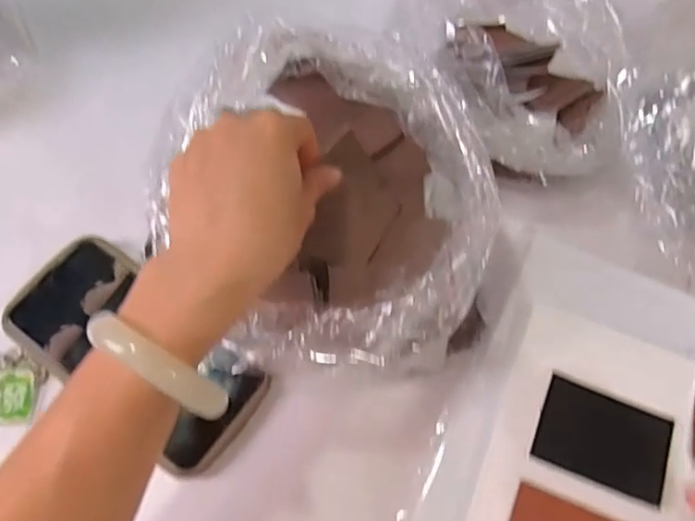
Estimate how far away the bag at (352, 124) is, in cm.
35.8
